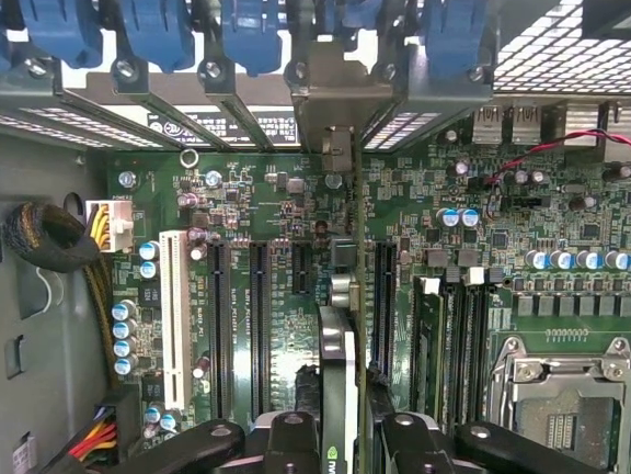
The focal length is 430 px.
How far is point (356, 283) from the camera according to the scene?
148 mm

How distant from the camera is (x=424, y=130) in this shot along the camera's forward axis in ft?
0.469

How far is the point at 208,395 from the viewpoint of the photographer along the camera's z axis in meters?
0.217

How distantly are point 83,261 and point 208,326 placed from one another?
0.070 meters

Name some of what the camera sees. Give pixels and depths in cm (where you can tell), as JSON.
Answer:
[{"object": "motherboard", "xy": [264, 219], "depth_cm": 21.3}, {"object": "memory sticks", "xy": [438, 351]}, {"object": "gpu", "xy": [342, 347], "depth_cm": 12.8}]

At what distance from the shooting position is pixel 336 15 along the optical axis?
0.094 meters

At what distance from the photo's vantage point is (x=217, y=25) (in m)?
0.096

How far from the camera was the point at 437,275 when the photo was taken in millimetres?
212

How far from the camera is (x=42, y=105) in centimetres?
11.1

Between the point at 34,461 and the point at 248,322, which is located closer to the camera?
the point at 34,461

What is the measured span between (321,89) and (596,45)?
0.083 meters

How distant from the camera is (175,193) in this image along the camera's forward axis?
0.211 meters

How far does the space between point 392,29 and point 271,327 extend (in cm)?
15.5

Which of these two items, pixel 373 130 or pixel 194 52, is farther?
pixel 373 130

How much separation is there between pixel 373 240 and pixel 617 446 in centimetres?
17.0

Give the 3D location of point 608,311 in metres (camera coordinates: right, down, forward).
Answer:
(0.146, 0.037, 0.210)

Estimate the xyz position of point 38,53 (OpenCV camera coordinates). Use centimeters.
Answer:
(-6.3, -4.2, 9.9)

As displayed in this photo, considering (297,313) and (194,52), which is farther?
(297,313)
